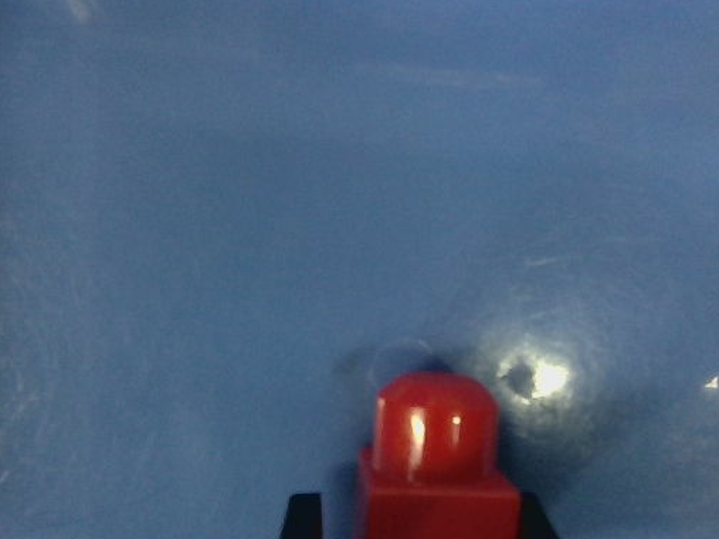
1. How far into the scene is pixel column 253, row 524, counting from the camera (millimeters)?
Estimated at 161 millimeters.
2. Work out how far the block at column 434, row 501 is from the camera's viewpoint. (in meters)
Estimated at 0.133 meters.
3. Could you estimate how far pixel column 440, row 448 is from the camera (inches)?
That's 5.4 inches.
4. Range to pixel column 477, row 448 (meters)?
It's 0.139 meters away.
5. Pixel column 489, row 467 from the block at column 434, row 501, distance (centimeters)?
I'd say 1.7 centimeters.
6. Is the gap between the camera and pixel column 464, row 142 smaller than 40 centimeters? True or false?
True.
